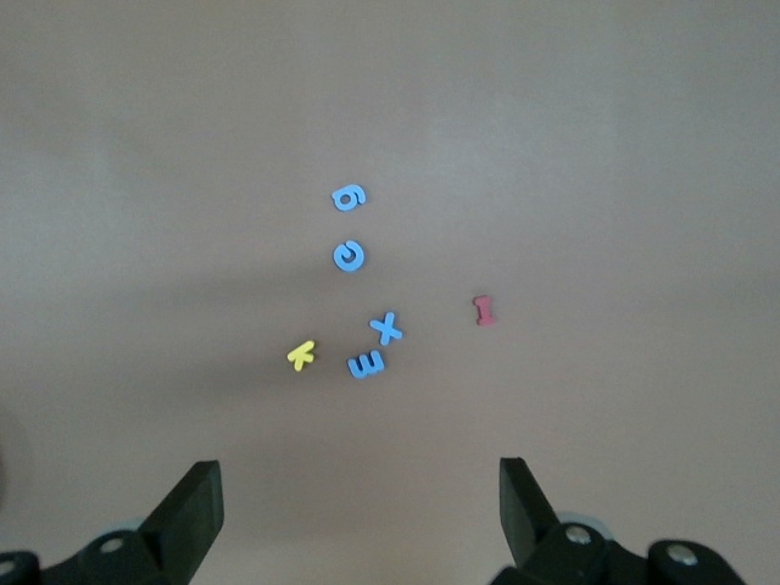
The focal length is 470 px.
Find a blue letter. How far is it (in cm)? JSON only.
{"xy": [372, 365], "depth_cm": 53.2}
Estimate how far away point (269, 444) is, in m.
0.550
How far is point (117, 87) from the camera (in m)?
0.486
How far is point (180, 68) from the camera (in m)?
0.483
